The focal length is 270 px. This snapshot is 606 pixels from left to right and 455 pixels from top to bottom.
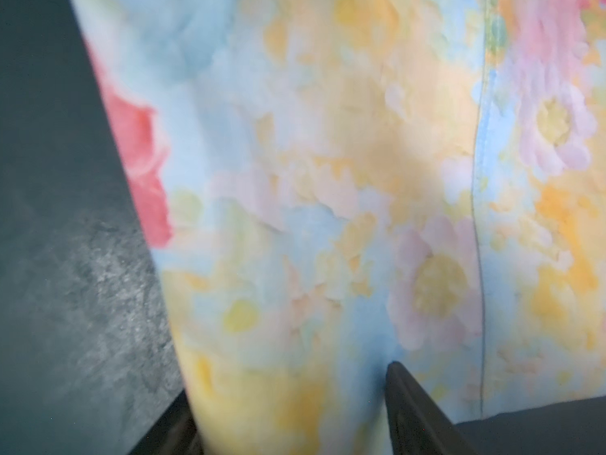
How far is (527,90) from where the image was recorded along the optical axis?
116mm

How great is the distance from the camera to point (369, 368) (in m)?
0.094

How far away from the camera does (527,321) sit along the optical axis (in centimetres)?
11.8

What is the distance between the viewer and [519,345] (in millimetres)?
118

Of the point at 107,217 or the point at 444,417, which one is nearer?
the point at 444,417

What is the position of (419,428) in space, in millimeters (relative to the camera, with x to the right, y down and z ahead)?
(29, 47, 69)

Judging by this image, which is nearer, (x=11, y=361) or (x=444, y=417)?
(x=444, y=417)

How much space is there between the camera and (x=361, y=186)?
10.0 centimetres

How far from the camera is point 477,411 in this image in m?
0.117

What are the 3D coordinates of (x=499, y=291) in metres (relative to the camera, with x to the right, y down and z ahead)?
(0.082, 0.025, 0.116)

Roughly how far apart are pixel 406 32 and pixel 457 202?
0.064 meters

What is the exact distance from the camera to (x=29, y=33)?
11.4 cm

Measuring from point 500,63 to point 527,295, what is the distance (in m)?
0.091

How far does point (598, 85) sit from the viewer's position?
12.3 centimetres

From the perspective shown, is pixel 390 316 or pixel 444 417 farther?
pixel 390 316

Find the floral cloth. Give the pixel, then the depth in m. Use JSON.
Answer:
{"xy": [320, 177], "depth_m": 0.095}

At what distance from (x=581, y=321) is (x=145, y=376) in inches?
7.27

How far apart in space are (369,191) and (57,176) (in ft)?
0.417
